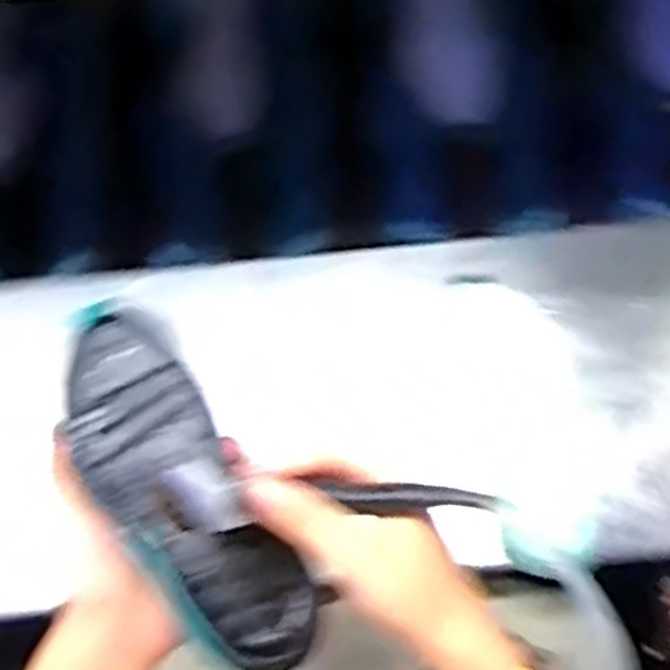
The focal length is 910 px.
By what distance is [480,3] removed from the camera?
72.5 centimetres

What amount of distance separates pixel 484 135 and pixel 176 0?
287 mm

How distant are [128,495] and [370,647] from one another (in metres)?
0.19

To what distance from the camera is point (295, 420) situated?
0.64 metres

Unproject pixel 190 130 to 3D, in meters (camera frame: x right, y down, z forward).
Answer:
(-0.125, -0.178, 0.794)

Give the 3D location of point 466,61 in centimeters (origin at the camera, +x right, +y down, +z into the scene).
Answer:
(11.0, -22.8, 75.0)

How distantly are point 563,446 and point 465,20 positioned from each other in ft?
1.17

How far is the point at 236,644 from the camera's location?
44.9 cm

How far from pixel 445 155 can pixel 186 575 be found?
16.12 inches

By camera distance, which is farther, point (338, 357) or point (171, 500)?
point (338, 357)

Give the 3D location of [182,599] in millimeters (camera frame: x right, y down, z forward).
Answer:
(-74, 129, 452)

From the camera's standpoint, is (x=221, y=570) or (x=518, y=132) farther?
(x=518, y=132)

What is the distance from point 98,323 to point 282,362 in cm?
18.4

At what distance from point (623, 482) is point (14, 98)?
1.944ft

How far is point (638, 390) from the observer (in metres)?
0.65

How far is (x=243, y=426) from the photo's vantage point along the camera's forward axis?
63.1 cm

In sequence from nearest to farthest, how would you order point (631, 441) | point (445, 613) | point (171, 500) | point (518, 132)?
point (445, 613), point (171, 500), point (631, 441), point (518, 132)

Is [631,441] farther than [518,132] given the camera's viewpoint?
No

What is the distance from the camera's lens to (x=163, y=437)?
47.6 centimetres

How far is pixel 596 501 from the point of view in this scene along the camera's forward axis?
2.022 feet

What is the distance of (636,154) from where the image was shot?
763 millimetres

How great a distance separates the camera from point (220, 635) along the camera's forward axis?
1.478 ft

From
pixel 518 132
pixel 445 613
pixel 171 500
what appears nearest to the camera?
pixel 445 613
